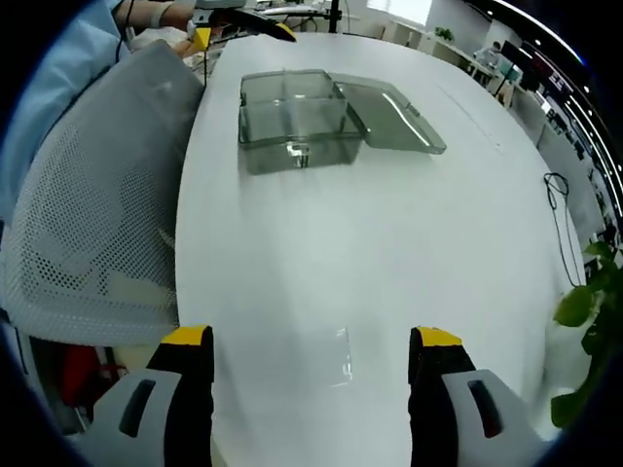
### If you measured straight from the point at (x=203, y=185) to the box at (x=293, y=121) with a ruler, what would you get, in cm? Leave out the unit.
11.6

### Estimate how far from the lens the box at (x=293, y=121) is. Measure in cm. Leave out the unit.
19.4

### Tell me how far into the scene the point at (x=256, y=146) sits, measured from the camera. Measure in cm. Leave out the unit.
15.1

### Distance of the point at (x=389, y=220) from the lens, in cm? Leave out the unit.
18.4

